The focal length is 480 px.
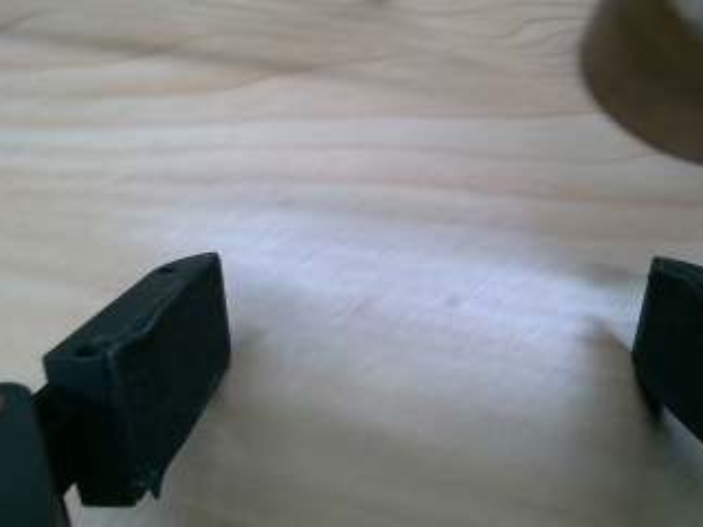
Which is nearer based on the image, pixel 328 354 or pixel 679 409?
pixel 679 409

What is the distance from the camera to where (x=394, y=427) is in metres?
0.093

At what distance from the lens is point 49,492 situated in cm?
5.0

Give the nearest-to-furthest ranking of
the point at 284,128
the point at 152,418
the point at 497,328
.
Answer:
1. the point at 152,418
2. the point at 497,328
3. the point at 284,128

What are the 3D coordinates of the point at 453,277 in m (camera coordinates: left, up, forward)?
(-0.023, -0.003, 0.106)

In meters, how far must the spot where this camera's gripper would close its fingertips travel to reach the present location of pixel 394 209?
0.023

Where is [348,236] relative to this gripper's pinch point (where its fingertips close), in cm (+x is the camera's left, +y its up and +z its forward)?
(1.9, 1.5, 0.2)

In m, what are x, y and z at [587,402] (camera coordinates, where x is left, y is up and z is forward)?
(-0.048, -0.028, 0.092)

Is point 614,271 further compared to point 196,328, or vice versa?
point 614,271

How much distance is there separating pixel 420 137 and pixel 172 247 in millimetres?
67

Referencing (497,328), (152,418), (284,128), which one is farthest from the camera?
(284,128)

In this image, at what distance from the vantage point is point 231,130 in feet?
0.424

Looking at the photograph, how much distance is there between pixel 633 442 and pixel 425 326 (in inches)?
1.83

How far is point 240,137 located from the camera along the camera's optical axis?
12.8 centimetres

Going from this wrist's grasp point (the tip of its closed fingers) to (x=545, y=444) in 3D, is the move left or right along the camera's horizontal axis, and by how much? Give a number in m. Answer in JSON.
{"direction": "right", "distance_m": 0.020}

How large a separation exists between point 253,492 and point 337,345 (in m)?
0.032

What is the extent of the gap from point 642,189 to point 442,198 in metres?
0.050

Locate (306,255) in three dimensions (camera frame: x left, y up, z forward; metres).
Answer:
(0.010, 0.002, 0.111)

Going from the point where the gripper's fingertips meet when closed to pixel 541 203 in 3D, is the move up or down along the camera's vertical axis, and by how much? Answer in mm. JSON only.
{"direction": "up", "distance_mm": 23}

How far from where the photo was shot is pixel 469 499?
3.39 inches

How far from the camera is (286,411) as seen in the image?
0.096 m

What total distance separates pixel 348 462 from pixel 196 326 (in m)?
0.038

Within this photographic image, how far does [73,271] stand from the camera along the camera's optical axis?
113mm

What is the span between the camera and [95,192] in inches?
4.84

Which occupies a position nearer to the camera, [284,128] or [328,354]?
[328,354]

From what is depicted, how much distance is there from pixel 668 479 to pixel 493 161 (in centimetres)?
7.9

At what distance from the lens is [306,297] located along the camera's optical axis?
0.106 m
